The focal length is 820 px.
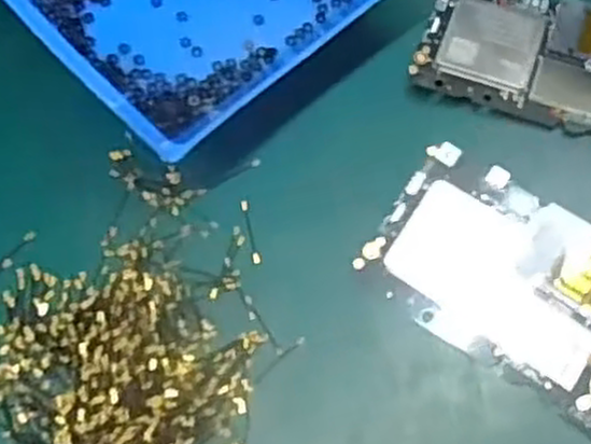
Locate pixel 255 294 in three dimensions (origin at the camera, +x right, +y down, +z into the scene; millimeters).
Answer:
(-12, 27, 344)

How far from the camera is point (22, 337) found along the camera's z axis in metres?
0.352

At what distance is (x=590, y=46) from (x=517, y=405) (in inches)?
6.24

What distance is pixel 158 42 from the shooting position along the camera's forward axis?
38.3 cm

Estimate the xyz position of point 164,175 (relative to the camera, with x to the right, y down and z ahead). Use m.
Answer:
(-0.049, -0.021, 0.364)

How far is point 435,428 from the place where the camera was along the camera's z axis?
31.7 cm

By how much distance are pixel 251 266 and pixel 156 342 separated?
0.043 metres

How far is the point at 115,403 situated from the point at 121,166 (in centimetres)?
9.4

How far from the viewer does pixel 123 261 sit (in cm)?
35.2

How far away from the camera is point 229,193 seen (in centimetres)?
36.1

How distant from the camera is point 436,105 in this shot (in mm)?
350

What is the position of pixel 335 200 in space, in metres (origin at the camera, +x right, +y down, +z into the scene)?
(0.019, -0.009, 0.351)

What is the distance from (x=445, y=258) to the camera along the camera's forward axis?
1.079 ft

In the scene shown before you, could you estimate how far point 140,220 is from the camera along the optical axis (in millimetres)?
360

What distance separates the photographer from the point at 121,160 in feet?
1.215

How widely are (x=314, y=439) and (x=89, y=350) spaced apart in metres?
0.089

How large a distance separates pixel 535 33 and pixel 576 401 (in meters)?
0.159

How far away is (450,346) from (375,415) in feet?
0.122
